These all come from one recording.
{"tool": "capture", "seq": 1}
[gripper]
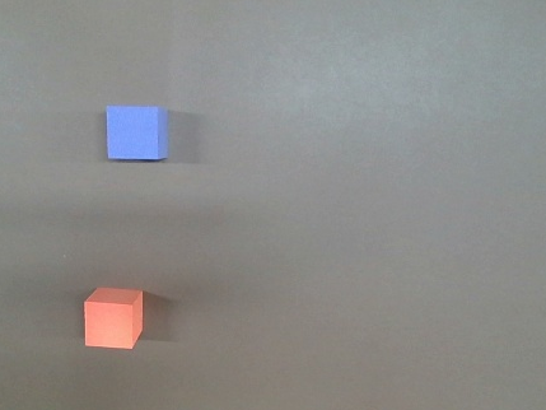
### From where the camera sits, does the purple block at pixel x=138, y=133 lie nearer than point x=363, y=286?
Yes

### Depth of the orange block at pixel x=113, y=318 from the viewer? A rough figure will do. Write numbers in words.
Twenty-four inches

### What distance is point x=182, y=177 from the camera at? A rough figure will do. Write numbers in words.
Twenty-five inches

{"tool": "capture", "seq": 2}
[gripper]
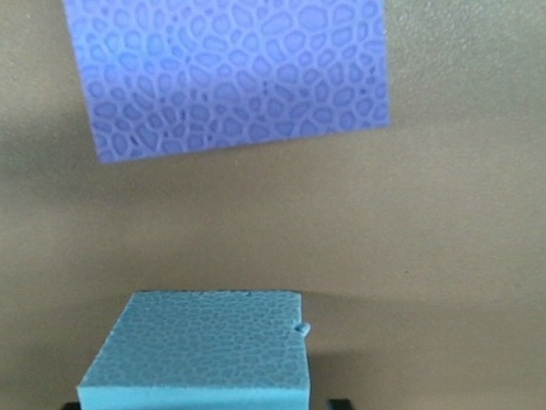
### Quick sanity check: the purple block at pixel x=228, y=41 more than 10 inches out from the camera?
No

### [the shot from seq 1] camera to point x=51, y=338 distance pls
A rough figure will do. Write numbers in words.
Twenty-six inches

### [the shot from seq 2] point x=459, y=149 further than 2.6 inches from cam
Yes

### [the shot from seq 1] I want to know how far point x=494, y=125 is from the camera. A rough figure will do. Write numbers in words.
Twenty-five inches

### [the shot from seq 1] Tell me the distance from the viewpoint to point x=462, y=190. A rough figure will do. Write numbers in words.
Twenty-five inches

